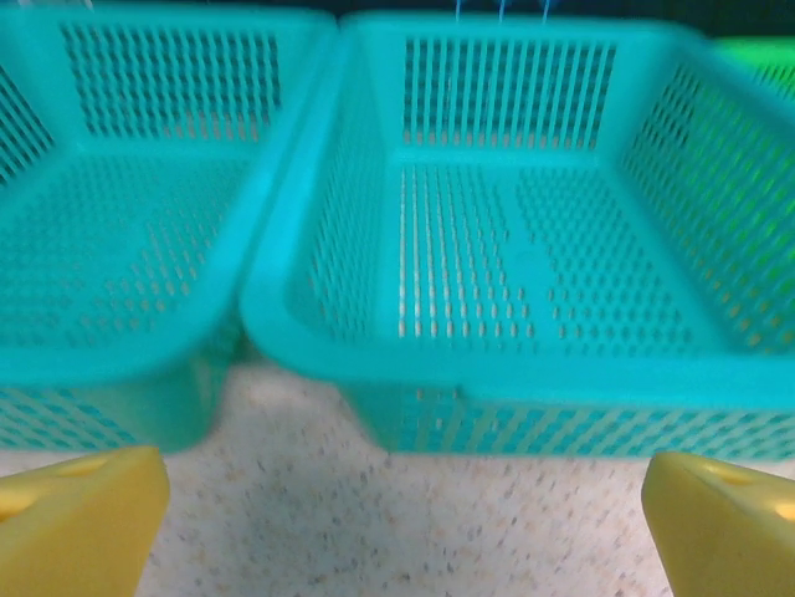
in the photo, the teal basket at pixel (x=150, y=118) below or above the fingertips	above
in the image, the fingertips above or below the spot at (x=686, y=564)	above
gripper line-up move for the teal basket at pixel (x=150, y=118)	left: 21.4 cm, then up: 2.4 cm
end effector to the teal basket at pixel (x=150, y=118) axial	35.4 cm
